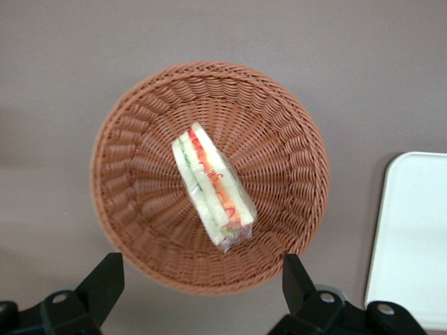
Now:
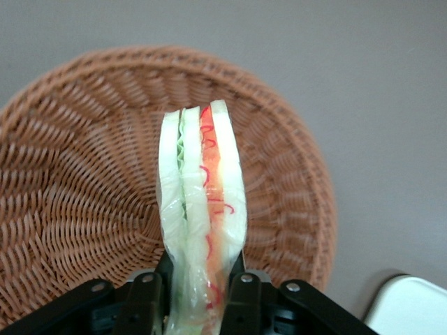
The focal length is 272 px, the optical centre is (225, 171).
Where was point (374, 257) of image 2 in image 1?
[371, 150]
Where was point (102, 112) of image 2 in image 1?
[144, 125]
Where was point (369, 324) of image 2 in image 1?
[385, 199]
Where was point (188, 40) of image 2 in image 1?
[176, 53]
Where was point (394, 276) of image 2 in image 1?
[394, 158]
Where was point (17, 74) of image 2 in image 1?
[87, 123]
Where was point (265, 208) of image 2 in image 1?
[272, 145]
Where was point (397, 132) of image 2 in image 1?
[355, 48]
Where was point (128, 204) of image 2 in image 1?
hidden
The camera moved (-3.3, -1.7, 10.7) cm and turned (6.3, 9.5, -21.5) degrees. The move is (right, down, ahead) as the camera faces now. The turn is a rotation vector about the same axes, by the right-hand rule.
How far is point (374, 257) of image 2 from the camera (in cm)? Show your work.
Match in image 1: (371, 150)
Lens distortion: small
Without the rotation = (371, 150) rotated by (-6.3, -9.5, 21.5) degrees = (311, 223)
Disparity in x = 311 - 374 = -63 px
Pixels from centre = 311 - 225 = 86 px
Depth = (focal length * move right - pixels from centre * move ahead) / disparity = (272 * (-3.3) - 86 * 10.7) / (-63) = (-897.6 - 920.2) / (-63) = -1817.8 / (-63) = 28.9 cm
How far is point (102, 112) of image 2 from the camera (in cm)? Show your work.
Match in image 1: (144, 125)
Lens distortion: small
Without the rotation = (144, 125) rotated by (-6.3, -9.5, 21.5) degrees = (114, 117)
Disparity in x = 114 - 102 = 12 px
Pixels from centre = 114 - 225 = -111 px
Depth = (focal length * move right - pixels from centre * move ahead) / disparity = (272 * (-3.3) - (-111) * 10.7) / 12 = (-897.6 - (-1187.7)) / 12 = 290.1 / 12 = 24.2 cm
